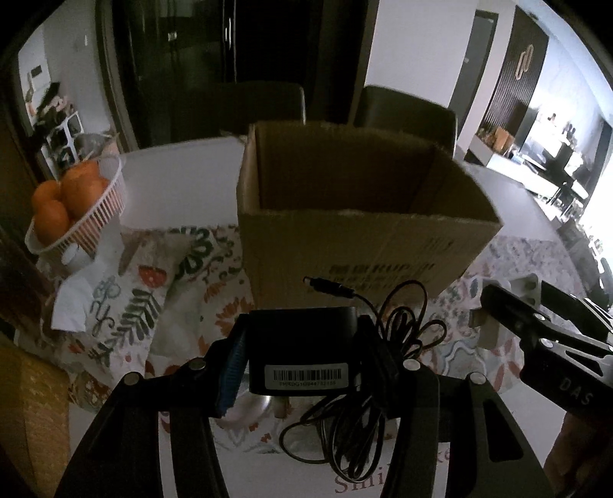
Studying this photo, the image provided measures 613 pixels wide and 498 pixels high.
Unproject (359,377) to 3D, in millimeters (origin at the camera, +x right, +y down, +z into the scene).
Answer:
(24, 51, 92)

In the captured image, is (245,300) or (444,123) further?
(444,123)

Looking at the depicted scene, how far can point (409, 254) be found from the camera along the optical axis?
179 mm

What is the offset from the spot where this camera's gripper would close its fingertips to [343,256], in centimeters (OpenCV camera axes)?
(2.9, -3.7, 4.5)

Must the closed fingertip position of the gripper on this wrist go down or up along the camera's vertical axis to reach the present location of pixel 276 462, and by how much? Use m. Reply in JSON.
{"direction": "down", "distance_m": 0.165}

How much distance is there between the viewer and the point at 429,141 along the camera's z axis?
0.784 ft

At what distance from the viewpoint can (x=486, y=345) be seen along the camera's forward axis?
168mm

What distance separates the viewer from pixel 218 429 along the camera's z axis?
0.182 m

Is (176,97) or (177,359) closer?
(177,359)

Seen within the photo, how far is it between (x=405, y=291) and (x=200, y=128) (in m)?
0.598

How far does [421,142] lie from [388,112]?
1.678ft

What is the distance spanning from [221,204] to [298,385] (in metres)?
0.327

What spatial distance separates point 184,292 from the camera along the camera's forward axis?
26.5cm

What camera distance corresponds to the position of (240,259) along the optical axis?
0.298 meters

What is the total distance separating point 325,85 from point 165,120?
1066 millimetres

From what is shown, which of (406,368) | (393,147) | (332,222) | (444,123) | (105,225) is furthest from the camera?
(444,123)

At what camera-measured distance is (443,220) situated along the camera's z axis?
14.7cm

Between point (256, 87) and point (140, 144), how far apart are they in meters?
1.379

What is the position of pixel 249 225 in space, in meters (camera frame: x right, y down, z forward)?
(-0.034, -0.022, 0.142)

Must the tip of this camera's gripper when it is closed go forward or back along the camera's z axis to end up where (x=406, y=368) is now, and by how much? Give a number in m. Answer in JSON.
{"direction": "back", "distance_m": 0.059}

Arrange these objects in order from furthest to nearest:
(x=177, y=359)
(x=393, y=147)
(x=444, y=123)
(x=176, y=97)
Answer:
1. (x=444, y=123)
2. (x=176, y=97)
3. (x=393, y=147)
4. (x=177, y=359)

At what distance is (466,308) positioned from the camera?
10.93 inches

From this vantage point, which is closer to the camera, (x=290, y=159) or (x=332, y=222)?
(x=332, y=222)

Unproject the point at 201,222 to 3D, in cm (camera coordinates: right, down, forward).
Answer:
(-15.5, -5.8, 33.0)

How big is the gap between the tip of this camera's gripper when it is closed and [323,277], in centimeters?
7.4

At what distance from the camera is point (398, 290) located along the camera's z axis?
0.785ft

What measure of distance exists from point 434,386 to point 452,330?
25.7cm
